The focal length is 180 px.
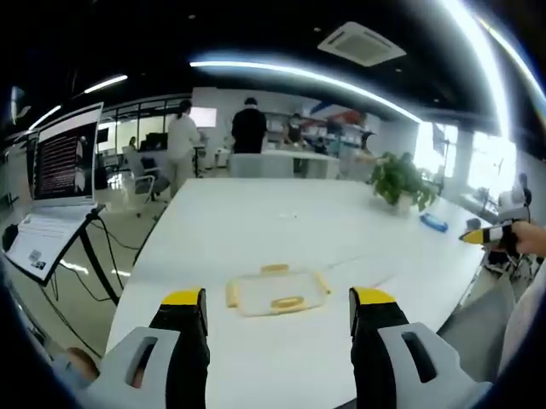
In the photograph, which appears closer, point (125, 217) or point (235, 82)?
point (125, 217)

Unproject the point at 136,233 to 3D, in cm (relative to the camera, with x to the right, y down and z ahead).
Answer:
(-178.2, 36.7, 175.6)

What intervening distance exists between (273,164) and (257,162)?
11.6 centimetres

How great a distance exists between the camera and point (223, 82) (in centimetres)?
394.8

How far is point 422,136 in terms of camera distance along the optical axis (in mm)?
3850

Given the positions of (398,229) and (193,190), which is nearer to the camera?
(398,229)

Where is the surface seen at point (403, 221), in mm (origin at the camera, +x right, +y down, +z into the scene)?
(599, 82, 716)

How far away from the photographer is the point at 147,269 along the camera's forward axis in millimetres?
330

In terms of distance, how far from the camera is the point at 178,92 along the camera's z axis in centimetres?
377.2

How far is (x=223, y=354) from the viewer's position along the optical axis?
196 millimetres

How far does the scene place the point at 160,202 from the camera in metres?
2.622

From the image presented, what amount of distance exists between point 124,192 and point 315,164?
12.793 feet

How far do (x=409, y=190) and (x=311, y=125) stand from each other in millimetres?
4626

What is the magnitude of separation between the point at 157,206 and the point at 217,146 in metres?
2.459

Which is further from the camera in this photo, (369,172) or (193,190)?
(369,172)

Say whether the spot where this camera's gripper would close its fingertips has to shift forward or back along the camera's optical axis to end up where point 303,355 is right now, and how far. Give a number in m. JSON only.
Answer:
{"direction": "forward", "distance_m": 0.083}

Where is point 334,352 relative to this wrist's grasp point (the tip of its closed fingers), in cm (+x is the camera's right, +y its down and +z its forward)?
(9.3, 18.8, 8.6)

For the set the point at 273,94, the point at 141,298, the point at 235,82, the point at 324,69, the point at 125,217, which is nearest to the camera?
the point at 141,298

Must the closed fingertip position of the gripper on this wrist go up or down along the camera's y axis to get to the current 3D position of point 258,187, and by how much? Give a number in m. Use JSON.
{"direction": "up", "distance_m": 0.144}

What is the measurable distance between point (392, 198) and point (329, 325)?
0.750 m

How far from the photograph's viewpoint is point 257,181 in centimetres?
114.6

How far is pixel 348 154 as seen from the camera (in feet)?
5.947

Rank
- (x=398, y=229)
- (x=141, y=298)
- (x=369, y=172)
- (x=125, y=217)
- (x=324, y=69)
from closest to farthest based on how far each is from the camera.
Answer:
(x=141, y=298) < (x=398, y=229) < (x=369, y=172) < (x=125, y=217) < (x=324, y=69)

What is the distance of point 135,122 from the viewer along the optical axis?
3.634m

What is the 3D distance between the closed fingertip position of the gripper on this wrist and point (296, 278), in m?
0.287

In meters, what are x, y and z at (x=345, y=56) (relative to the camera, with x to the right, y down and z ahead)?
(1.051, -2.339, 2.007)

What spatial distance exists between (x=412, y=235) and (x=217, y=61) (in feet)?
12.850
